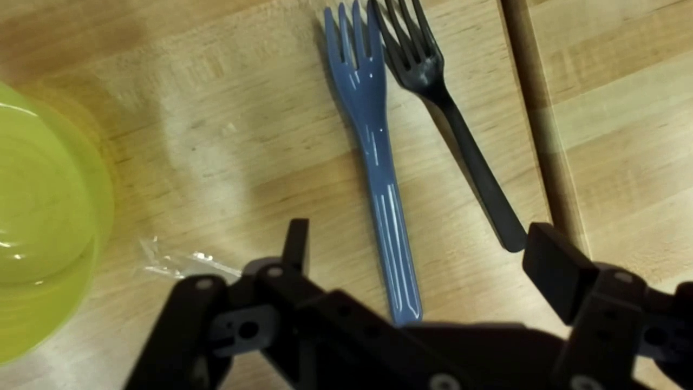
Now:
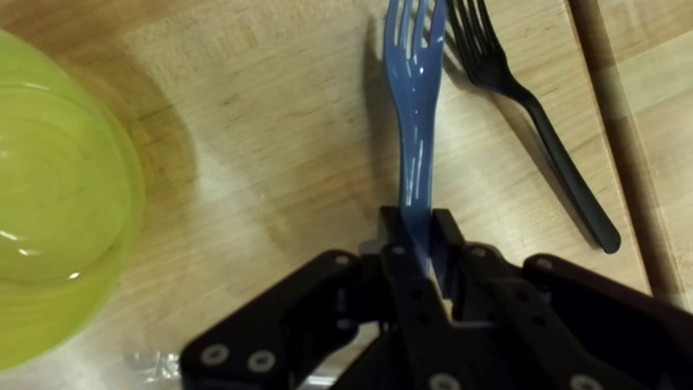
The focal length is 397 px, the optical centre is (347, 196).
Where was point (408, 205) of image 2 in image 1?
moved
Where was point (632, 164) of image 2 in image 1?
[561, 194]
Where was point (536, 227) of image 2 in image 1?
[473, 248]
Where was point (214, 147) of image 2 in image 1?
[180, 167]
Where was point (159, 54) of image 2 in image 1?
[131, 80]
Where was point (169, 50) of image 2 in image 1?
[140, 76]
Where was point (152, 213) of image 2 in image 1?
[121, 224]
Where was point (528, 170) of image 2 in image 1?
[467, 197]
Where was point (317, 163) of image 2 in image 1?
[276, 185]
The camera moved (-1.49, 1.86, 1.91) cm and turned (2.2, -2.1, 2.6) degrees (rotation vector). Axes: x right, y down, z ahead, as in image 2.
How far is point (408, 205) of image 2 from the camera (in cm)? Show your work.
Same point in image 1: it moved, so can't triangulate
Depth ≈ 17.6 cm
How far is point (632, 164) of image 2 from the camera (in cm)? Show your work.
Same point in image 1: (561, 194)
Lens distortion: small
Without the rotation = (561, 194) rotated by (-2.2, 2.1, -2.6) degrees = (580, 199)
Shift in x = 580 − 632 = -52 px
Pixels from centre = 580 − 347 = 233 px
Depth = (focal length × move right − pixels from centre × move ahead) ÷ shift = (397 × (-1.49) − 233 × 1.91) ÷ (-52) = (-591.53 − 445.03) ÷ (-52) = -1036.56 ÷ (-52) = 19.9 cm
